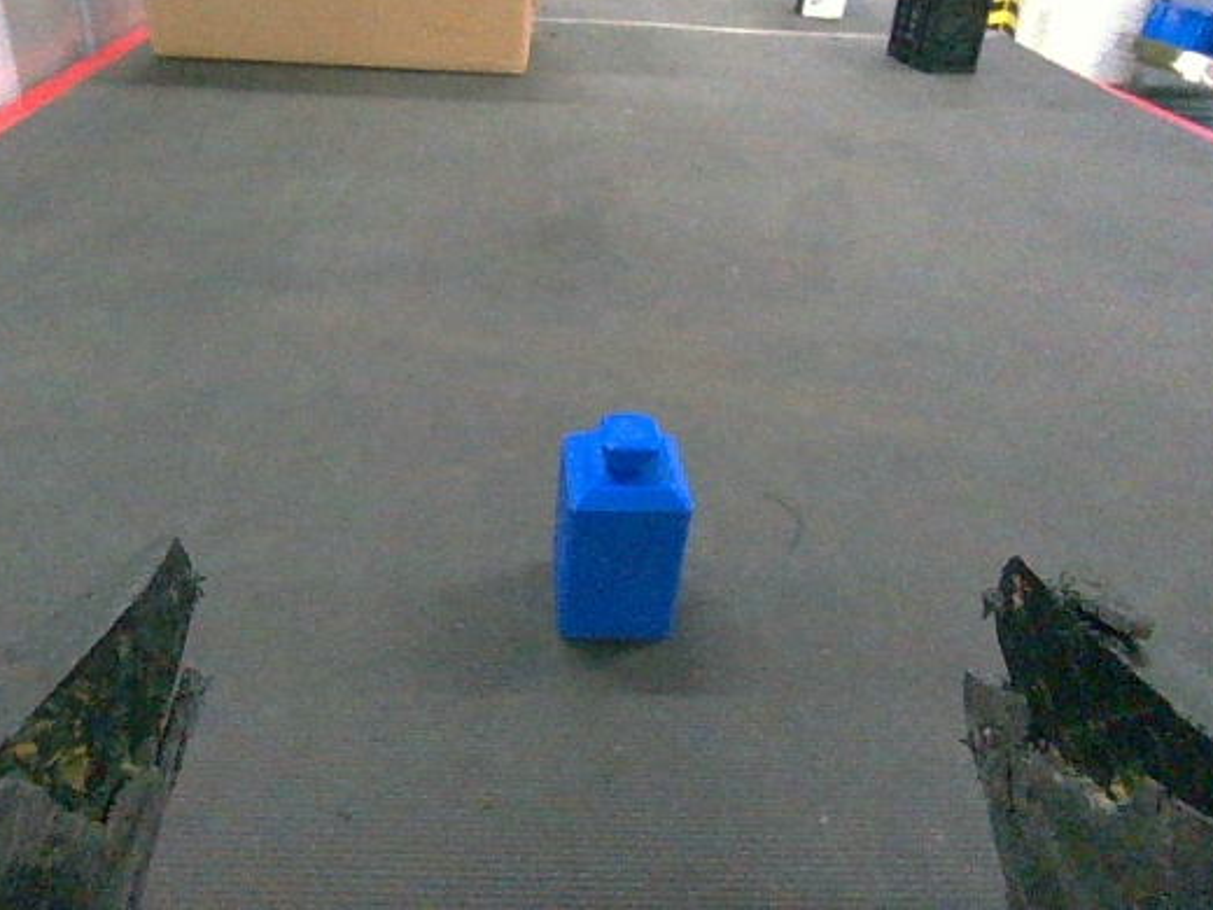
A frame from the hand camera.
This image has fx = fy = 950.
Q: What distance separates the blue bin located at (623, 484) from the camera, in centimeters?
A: The camera is 35.0 cm from the blue bin located at (623, 484).
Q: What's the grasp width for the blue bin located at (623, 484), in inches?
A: I'd estimate 2.0 in.
